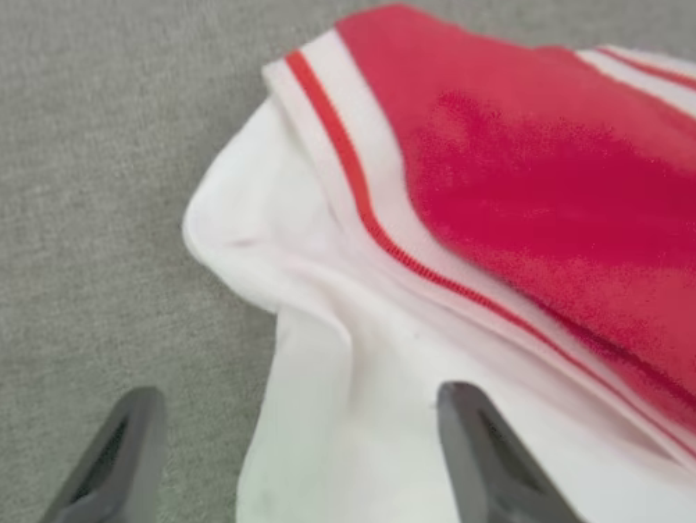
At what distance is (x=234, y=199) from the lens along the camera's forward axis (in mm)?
140

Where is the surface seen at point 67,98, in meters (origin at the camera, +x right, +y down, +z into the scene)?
(-0.078, -0.045, 0.189)

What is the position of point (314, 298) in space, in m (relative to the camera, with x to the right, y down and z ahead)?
(-0.007, 0.007, 0.136)

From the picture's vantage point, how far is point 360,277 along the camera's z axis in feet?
0.456

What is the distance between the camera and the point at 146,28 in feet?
0.658

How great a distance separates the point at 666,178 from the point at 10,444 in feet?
0.520

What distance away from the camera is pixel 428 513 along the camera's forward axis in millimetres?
142

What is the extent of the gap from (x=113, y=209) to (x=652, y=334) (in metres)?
0.133

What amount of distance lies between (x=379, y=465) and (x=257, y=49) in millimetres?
125

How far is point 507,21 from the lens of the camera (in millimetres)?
217

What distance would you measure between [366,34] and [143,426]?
0.089 m

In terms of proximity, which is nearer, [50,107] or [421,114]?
[421,114]

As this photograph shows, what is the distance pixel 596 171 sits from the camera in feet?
0.489

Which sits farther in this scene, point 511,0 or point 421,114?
point 511,0

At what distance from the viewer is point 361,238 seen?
0.143 metres

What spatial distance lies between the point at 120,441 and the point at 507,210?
0.093 meters

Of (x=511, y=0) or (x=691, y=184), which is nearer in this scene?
(x=691, y=184)

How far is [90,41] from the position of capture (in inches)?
7.75

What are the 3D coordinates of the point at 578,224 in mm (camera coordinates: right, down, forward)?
(49, -8, 151)

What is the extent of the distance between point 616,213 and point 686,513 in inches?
2.49

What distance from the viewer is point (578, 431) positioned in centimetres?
13.8
